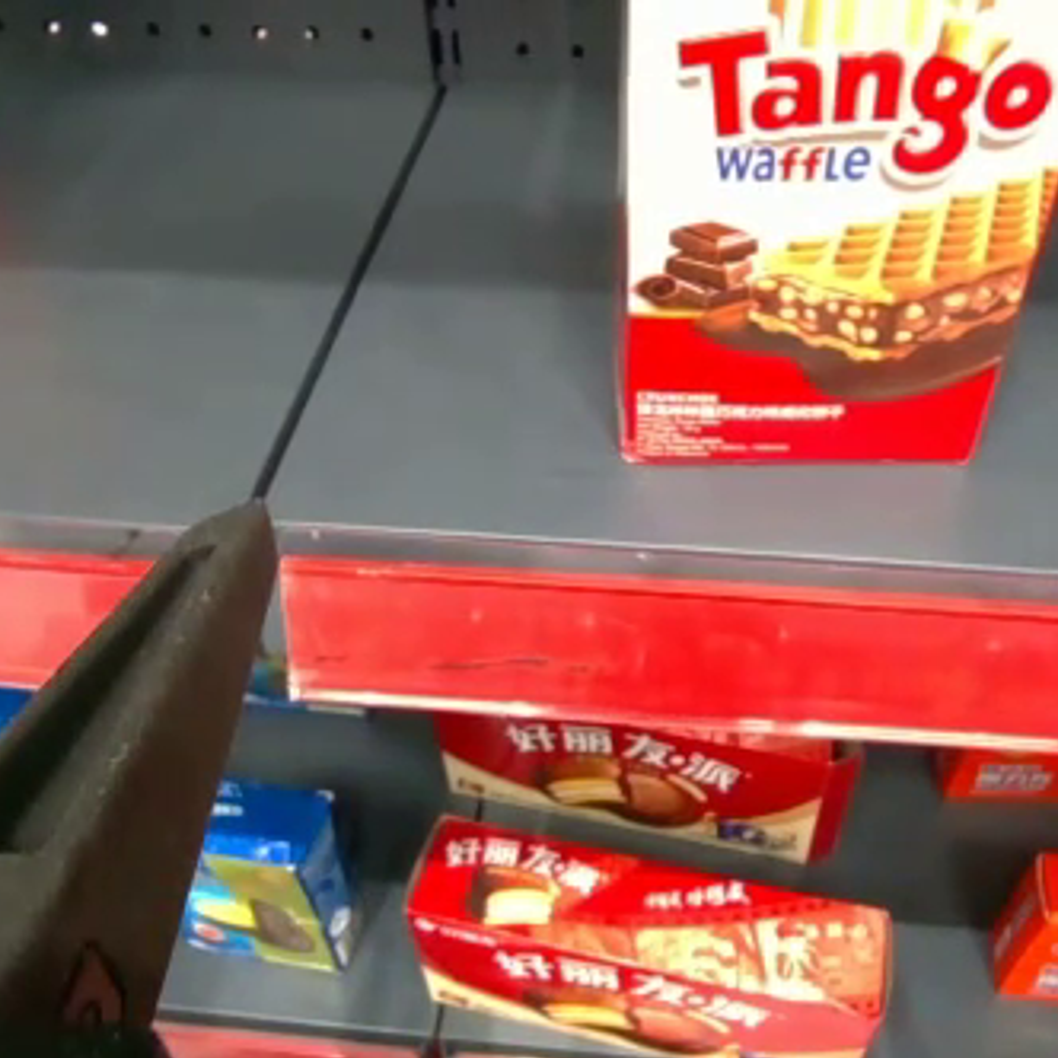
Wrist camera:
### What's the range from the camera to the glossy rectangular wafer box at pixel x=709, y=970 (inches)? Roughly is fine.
About 20 inches.

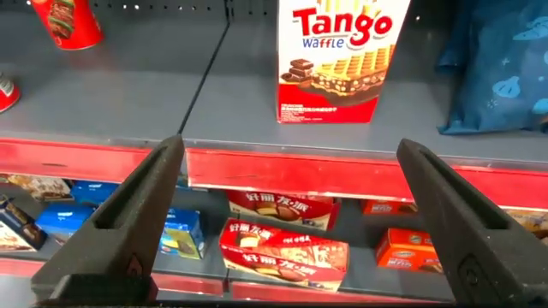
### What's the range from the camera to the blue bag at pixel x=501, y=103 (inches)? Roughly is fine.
About 10 inches.

